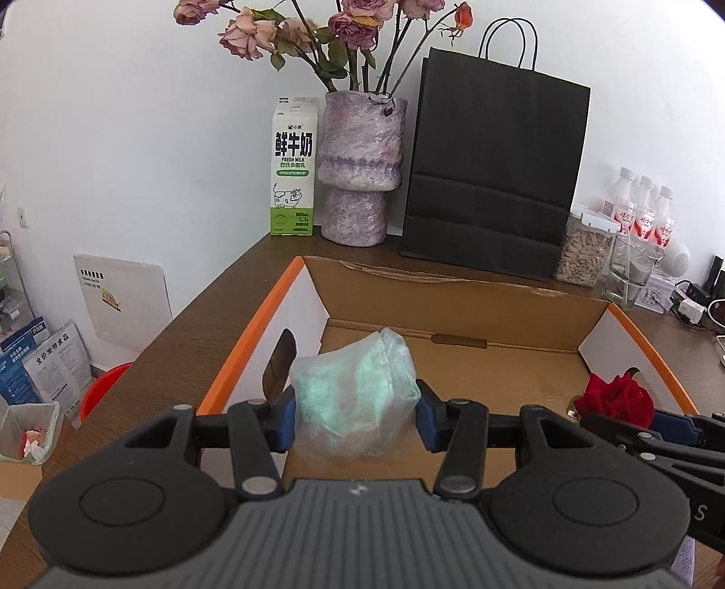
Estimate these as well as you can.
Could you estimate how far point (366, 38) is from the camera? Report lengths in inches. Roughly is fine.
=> 13 inches
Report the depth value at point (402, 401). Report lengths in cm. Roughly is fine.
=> 12 centimetres
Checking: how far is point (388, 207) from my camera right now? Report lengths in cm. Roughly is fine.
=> 56 centimetres
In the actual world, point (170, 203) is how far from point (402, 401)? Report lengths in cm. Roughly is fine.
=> 76 centimetres
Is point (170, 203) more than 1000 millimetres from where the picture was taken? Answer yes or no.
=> no
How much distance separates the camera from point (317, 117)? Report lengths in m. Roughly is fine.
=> 0.47 metres
